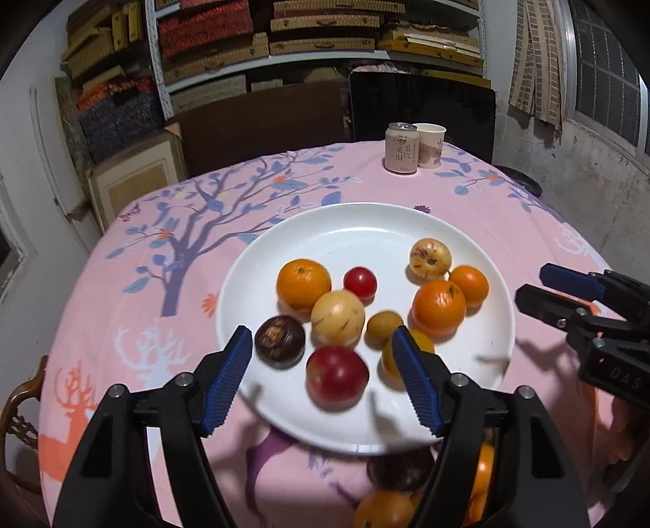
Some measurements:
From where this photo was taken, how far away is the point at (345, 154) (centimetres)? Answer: 50.2
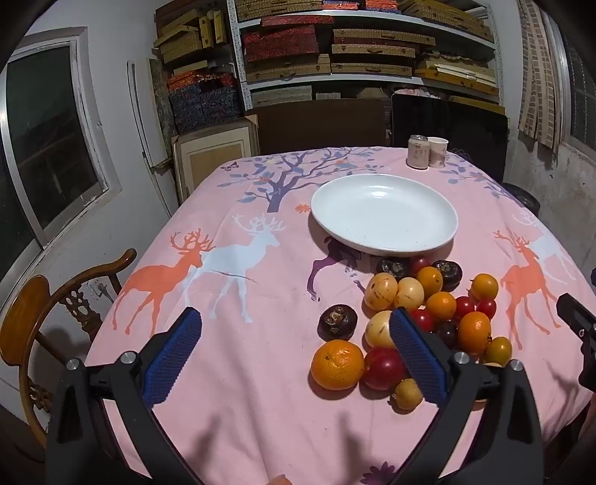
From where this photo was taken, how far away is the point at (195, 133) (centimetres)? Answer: 137.2
